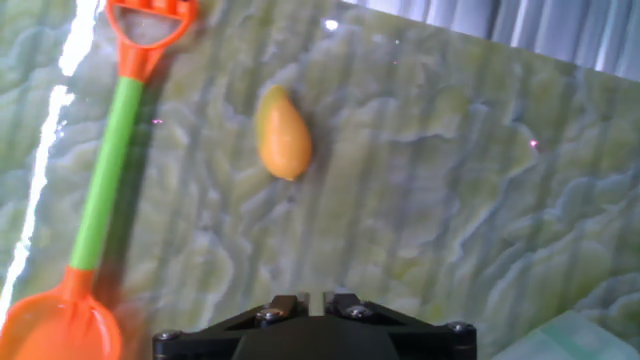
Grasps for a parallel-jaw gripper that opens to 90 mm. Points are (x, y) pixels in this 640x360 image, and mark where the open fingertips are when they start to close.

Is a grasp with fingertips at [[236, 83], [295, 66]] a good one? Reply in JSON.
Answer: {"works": false, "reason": "misses"}

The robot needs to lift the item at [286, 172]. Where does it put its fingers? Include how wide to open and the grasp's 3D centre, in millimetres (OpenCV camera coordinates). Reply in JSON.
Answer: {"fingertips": [[246, 140], [319, 126]], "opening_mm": 66, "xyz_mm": [-36, -38, 403]}

